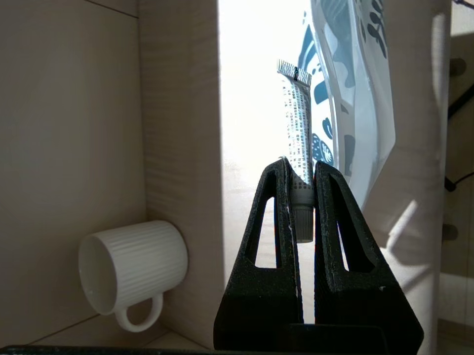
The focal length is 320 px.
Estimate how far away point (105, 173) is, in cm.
40.4
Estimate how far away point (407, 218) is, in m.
0.26
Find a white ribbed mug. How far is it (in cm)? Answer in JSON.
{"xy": [132, 263], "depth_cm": 34.2}
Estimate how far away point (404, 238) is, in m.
0.26
